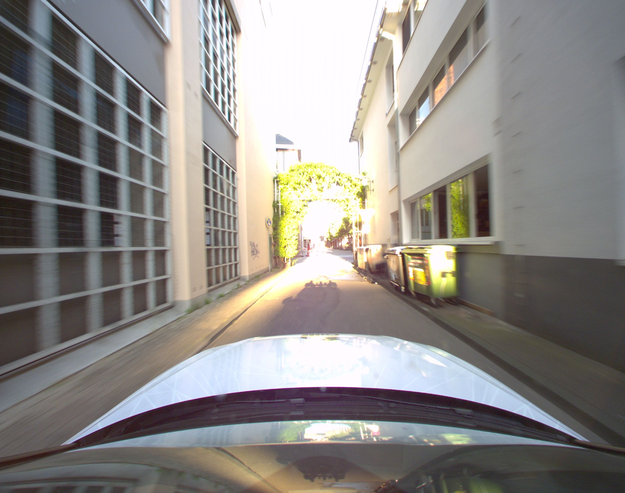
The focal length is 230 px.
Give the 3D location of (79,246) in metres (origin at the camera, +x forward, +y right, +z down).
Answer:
(3.21, -3.26, 0.01)

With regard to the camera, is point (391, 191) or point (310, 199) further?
point (310, 199)

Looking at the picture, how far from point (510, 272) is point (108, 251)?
6.39 metres

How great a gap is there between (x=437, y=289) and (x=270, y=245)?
10669 millimetres

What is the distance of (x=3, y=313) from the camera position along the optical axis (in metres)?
2.39

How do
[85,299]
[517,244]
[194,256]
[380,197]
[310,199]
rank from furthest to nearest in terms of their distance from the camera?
[310,199]
[380,197]
[194,256]
[517,244]
[85,299]

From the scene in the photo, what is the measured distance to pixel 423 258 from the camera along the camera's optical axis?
521 centimetres

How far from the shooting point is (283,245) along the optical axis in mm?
15129

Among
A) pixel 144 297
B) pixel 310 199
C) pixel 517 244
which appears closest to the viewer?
pixel 517 244

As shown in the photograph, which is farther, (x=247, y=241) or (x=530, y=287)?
(x=247, y=241)

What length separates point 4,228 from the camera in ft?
7.90

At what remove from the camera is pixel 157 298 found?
15.8 ft

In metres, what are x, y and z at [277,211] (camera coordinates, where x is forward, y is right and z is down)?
(15.86, -2.66, -2.24)

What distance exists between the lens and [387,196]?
10785mm

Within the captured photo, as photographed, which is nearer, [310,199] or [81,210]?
[81,210]

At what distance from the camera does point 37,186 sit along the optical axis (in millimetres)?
2735

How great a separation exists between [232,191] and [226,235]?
70.8 inches

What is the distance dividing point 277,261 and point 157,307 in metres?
11.4

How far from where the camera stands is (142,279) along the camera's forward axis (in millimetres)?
4475

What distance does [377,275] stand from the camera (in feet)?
34.4

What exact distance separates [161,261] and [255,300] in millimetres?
2382

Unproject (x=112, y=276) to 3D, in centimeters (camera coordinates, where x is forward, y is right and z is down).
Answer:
(380, -332, 50)

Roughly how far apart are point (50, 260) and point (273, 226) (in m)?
12.4
